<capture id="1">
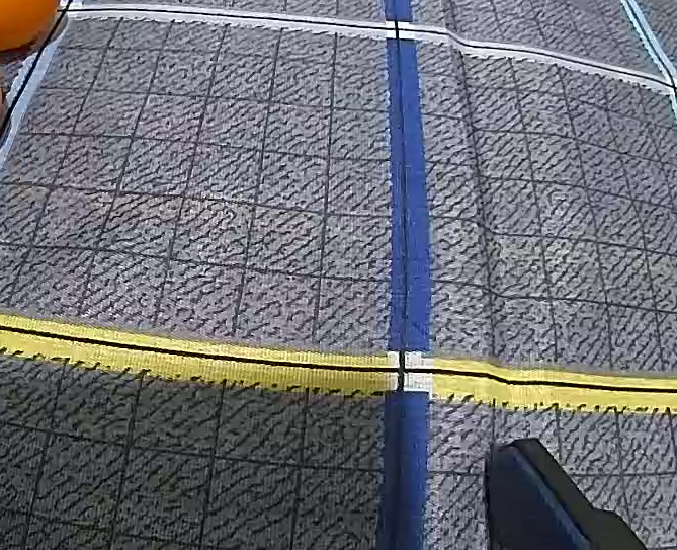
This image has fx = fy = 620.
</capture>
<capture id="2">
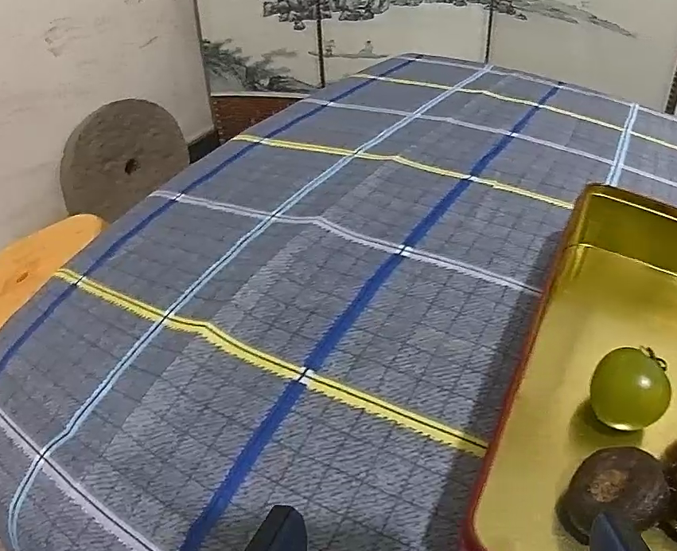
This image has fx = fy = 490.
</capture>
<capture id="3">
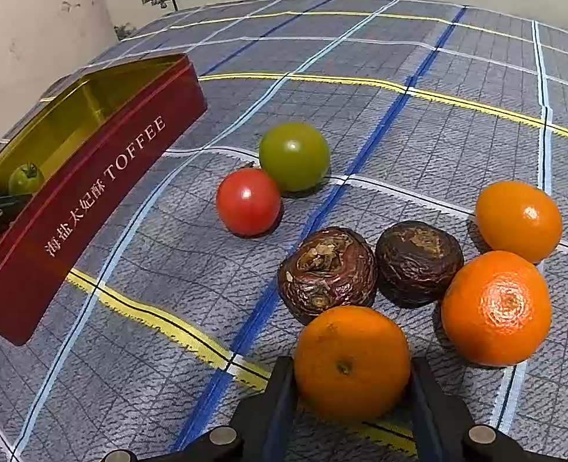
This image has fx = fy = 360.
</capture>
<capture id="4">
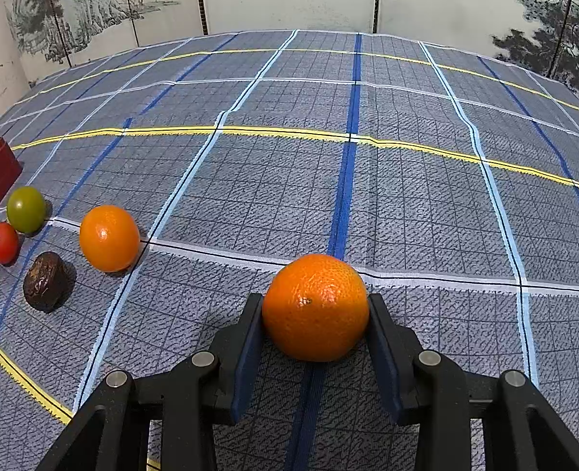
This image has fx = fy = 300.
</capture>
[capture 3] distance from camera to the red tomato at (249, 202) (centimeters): 16.2
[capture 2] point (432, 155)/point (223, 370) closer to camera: point (223, 370)
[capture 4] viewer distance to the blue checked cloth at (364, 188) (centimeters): 17.0
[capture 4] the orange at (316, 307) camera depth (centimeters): 9.6
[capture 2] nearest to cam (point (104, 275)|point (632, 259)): point (632, 259)
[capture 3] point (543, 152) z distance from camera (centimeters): 17.7
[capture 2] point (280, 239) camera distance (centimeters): 32.5
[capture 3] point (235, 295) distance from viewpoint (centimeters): 15.4
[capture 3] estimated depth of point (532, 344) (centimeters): 9.1
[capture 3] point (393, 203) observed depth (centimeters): 17.0
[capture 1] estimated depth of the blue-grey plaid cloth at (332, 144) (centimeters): 15.4
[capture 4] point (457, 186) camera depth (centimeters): 16.8
